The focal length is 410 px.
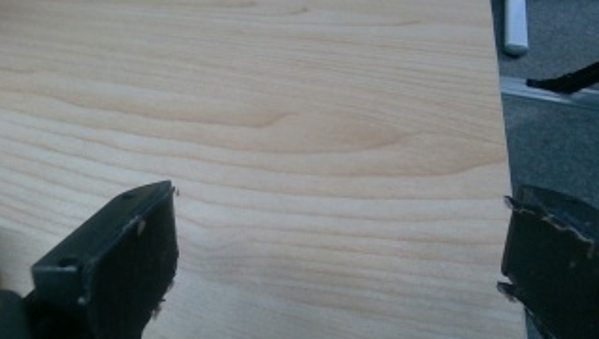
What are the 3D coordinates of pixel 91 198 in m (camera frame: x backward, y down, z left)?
(-0.154, 0.011, 0.079)

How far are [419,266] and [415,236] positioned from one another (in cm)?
1.2

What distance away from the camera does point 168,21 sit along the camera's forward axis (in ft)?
0.81

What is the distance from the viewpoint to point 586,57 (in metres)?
1.11

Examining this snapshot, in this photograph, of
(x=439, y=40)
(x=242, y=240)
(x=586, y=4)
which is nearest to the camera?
(x=242, y=240)

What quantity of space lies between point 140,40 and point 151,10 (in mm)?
36

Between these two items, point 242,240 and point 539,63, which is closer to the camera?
point 242,240

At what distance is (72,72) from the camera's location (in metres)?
0.21

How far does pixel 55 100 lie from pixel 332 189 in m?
0.14

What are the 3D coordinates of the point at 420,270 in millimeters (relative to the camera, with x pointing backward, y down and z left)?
(-134, 33, -40)

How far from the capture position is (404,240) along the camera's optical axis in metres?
0.14

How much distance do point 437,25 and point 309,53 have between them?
0.08 meters

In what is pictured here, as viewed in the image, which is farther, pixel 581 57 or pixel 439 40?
pixel 581 57

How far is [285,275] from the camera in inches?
5.21

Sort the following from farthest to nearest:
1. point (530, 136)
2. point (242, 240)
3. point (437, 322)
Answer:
1. point (530, 136)
2. point (242, 240)
3. point (437, 322)

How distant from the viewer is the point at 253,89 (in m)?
0.20

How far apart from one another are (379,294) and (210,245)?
59 mm

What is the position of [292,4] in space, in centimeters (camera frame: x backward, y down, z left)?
(-26.0, -10.3, 0.4)

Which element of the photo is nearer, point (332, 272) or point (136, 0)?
point (332, 272)

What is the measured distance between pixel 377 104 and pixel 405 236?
7.3 centimetres

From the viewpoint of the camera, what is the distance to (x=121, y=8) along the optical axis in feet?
0.85

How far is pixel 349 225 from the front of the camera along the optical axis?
14.6cm

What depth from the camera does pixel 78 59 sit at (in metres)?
0.22
